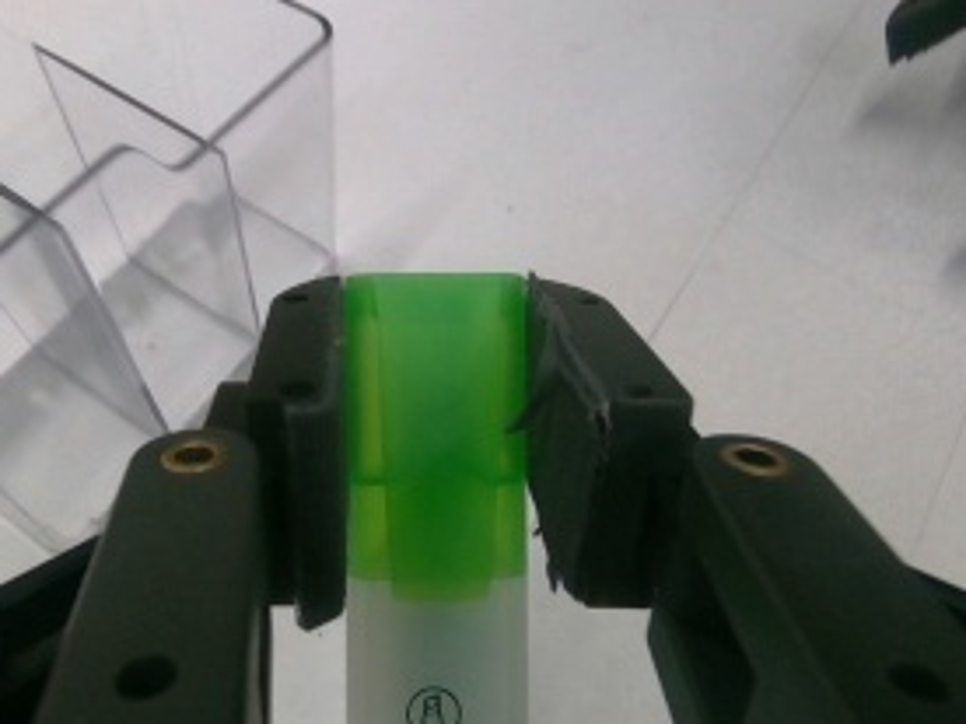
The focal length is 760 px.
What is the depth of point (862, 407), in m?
0.233
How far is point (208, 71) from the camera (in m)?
0.221
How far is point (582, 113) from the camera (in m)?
0.288
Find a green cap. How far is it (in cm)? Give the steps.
Location: (435, 323)
Opposite edges: (434, 274), (434, 596)
Size in the image = 596 - 274 = 322 px
Real size ≈ 3.7 cm
Depth = focal length · real size / size in the image = 760 · 3.7 / 322 = 8.7 cm
